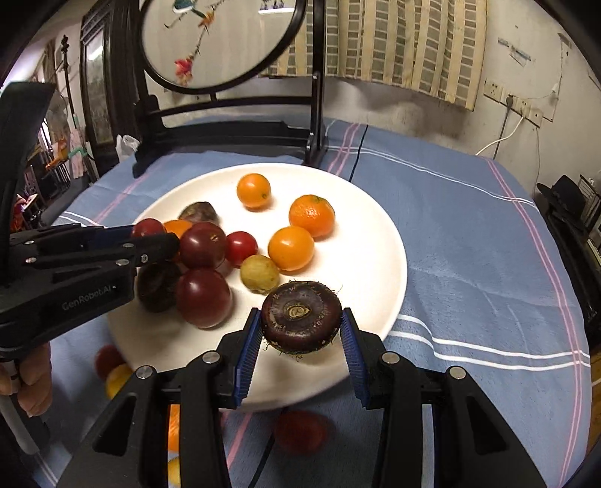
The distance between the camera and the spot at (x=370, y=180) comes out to 0.310 m.
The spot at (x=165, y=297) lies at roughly 0.151 m from the camera.
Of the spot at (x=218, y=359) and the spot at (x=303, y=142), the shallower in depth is the spot at (x=218, y=359).
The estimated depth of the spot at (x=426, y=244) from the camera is 0.224 m.
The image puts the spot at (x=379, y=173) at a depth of 0.323 m.
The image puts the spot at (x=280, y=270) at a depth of 0.191 m.
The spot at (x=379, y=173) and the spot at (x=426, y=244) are 0.151 m apart.
